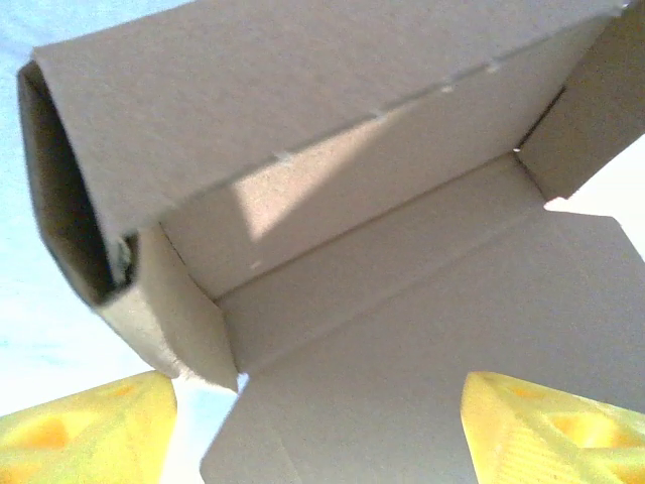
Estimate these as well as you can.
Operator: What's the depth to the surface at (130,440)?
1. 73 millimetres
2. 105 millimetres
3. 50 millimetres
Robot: 1. 73 millimetres
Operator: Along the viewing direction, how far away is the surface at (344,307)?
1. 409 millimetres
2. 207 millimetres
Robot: 2. 207 millimetres
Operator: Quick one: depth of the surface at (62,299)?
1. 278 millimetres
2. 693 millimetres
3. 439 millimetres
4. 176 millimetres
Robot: 1. 278 millimetres
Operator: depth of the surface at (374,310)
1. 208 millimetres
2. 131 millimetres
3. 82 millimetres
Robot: 1. 208 millimetres
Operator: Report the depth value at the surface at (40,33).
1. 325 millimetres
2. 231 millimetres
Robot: 2. 231 millimetres
